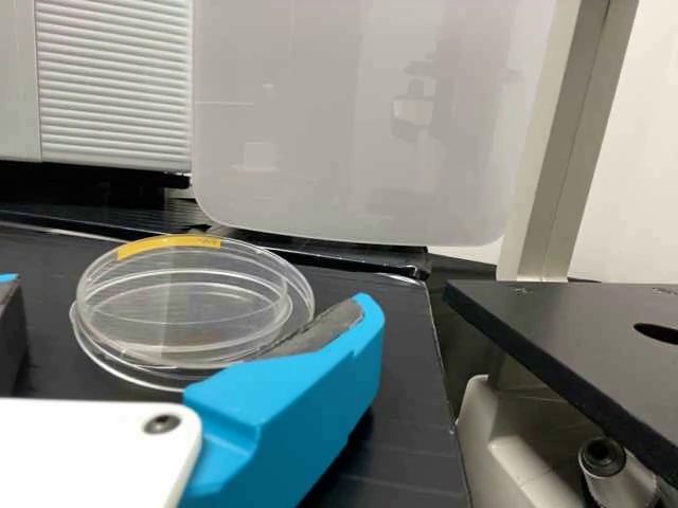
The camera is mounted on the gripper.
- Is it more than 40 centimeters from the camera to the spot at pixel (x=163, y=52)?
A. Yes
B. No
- B
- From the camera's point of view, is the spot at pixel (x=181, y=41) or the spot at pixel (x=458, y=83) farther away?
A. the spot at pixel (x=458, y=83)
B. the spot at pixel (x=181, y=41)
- B
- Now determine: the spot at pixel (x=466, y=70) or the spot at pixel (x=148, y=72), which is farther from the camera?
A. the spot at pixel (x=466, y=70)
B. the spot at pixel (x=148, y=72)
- B
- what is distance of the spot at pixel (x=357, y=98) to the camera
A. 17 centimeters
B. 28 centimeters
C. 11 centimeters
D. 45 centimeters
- B
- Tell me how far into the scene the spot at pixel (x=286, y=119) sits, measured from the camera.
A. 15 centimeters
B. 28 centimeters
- B
